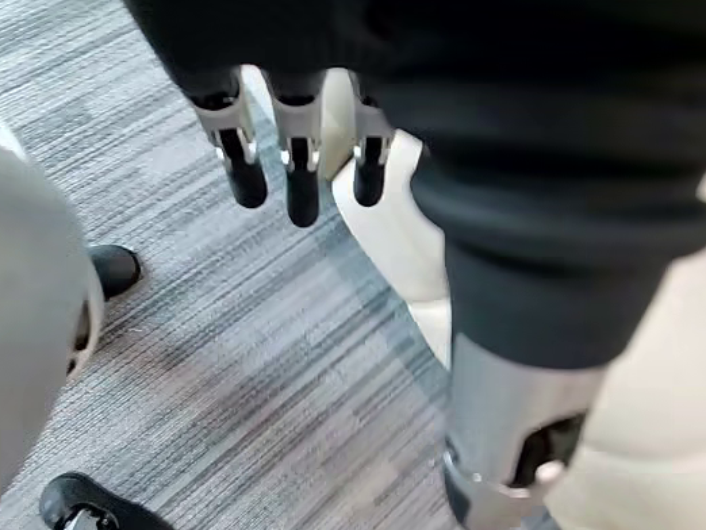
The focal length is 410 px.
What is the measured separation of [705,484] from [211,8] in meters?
0.447

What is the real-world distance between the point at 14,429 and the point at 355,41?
203 millimetres

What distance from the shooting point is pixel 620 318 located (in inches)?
2.59

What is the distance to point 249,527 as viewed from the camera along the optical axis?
0.537 m

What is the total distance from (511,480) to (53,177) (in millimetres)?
637

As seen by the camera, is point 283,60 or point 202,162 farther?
point 202,162

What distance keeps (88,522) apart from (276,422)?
0.795 ft

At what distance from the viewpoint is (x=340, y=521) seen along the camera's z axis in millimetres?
574

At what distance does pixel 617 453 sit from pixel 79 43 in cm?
79.1

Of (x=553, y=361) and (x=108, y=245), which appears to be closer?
(x=553, y=361)

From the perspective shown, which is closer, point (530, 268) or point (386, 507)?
point (530, 268)

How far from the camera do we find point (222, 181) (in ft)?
1.956

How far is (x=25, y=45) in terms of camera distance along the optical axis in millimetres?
550

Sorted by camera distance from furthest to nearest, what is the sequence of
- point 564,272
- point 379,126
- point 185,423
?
point 185,423 → point 379,126 → point 564,272

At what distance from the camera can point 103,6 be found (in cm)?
58.6

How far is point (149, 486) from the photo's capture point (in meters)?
0.509

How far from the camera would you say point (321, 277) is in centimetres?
62.4

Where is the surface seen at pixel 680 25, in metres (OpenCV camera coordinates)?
(0.033, -0.024, 0.043)

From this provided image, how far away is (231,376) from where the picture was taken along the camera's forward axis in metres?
0.561

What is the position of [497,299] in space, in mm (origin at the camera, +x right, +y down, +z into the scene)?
(24, 6, 70)

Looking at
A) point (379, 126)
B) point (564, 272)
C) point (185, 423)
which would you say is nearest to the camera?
point (564, 272)

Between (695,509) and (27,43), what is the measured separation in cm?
89.7

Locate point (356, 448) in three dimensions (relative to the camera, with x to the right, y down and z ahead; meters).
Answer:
(0.005, 0.274, 0.598)
